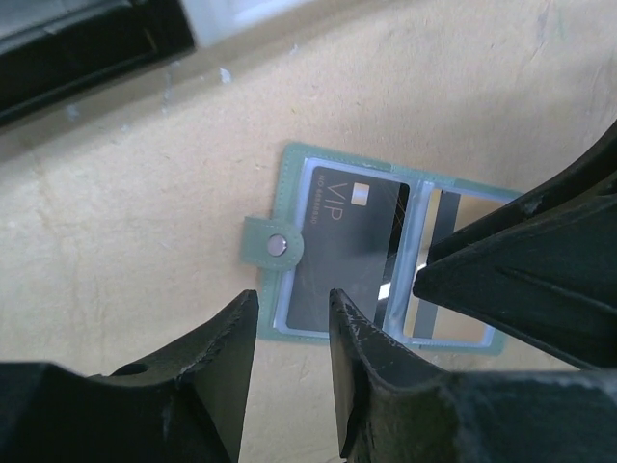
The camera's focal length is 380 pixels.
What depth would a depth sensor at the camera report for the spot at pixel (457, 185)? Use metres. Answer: The photo places the spot at pixel (457, 185) at a depth of 0.219 metres.
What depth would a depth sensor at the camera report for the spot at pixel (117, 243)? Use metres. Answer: The photo places the spot at pixel (117, 243) at a depth of 0.180 metres.
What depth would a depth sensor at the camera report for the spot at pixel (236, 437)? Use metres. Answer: The photo places the spot at pixel (236, 437) at a depth of 0.103 metres.
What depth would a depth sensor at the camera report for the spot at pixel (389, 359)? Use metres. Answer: The photo places the spot at pixel (389, 359) at a depth of 0.079 metres.
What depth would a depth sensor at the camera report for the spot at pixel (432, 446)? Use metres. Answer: The photo places the spot at pixel (432, 446) at a depth of 0.039 metres.
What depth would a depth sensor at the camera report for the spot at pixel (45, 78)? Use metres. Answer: The photo places the spot at pixel (45, 78) at a depth of 0.134 metres.
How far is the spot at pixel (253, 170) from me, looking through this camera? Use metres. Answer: From the viewpoint of this photo, the spot at pixel (253, 170) is 0.191 metres away.
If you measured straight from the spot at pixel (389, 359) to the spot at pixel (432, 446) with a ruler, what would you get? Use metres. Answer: The real-world distance between the spot at pixel (389, 359) and the spot at pixel (432, 446) is approximately 0.040 metres.
